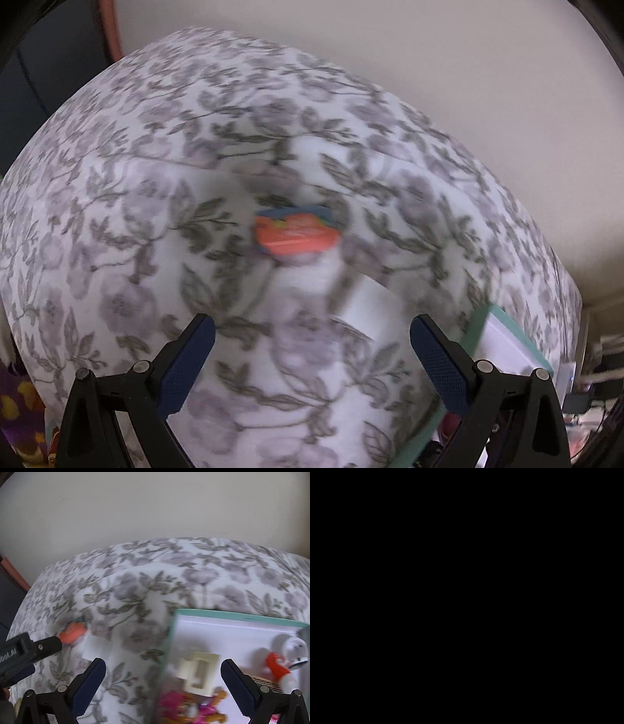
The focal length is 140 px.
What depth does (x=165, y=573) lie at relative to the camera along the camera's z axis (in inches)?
11.08

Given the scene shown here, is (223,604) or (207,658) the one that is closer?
(207,658)

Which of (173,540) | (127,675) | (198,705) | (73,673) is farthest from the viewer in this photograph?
(173,540)

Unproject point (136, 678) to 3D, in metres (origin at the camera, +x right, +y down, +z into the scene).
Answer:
(-0.029, 0.114, 0.174)

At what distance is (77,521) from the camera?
16.24 inches

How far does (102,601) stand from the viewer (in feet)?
0.93

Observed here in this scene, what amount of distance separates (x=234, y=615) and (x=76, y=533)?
1.945 ft

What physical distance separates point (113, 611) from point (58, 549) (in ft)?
1.85

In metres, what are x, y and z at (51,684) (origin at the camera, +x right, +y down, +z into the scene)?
(-0.232, 0.175, 0.193)

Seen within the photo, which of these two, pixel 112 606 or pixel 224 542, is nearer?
pixel 112 606

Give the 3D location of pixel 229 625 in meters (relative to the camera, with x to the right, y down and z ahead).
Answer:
(0.109, 0.038, 0.180)

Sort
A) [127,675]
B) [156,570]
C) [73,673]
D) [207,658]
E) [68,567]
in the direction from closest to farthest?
[207,658], [127,675], [73,673], [156,570], [68,567]

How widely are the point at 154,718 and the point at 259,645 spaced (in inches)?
7.16

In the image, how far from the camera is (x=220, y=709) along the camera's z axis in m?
0.12

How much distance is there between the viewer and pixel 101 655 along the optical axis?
0.636 feet

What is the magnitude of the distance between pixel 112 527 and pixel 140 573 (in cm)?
23.8

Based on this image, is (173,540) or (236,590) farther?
(173,540)

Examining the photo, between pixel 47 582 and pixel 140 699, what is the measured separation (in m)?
0.61

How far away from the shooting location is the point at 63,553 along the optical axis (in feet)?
1.80

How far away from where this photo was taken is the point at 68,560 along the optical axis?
0.53 metres

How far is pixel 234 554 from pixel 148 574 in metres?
0.21

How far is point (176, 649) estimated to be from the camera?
0.18 metres

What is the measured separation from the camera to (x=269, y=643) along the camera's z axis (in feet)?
0.48
